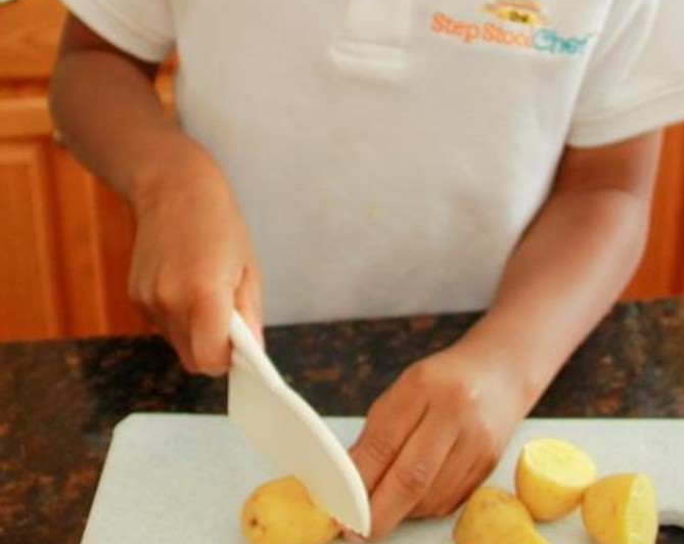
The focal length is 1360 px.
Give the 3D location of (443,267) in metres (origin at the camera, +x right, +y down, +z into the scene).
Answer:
(0.08, 0.00, 1.08)

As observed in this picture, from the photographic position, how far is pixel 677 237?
1.95m

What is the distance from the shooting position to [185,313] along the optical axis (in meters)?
0.74

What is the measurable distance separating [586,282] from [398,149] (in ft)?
0.64

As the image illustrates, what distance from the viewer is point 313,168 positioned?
3.35 feet

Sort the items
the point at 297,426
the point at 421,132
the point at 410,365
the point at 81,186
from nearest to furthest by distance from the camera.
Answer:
1. the point at 297,426
2. the point at 410,365
3. the point at 421,132
4. the point at 81,186

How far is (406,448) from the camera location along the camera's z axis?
2.35ft

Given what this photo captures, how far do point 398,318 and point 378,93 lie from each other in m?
0.18

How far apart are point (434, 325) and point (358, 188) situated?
7.3 inches

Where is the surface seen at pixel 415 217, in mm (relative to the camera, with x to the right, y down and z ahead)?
(56, -42, 1047)

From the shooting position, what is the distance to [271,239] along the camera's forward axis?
1082 mm

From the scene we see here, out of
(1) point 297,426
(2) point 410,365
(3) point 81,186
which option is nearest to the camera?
(1) point 297,426

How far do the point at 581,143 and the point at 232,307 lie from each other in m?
0.38

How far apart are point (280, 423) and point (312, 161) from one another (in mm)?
352

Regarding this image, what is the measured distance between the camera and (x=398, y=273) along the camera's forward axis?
3.55ft

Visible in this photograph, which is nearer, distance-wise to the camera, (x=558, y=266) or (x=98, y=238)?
(x=558, y=266)

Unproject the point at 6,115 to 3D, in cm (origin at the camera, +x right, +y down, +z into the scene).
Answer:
(-43, -20, 171)

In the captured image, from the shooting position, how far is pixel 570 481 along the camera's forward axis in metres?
0.71

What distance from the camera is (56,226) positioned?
183cm

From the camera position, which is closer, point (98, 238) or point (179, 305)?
point (179, 305)

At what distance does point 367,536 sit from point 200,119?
1.45ft

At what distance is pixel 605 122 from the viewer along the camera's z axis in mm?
992

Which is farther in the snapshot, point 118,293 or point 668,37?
point 118,293
